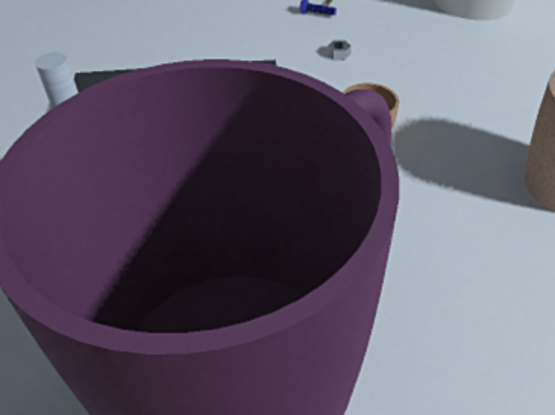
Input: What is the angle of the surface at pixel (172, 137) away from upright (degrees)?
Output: 1
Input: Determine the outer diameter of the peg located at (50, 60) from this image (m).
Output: 0.012
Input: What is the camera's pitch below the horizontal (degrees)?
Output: 47
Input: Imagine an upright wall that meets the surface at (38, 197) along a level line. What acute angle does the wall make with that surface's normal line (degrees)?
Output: 89
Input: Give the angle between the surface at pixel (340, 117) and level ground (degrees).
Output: 89
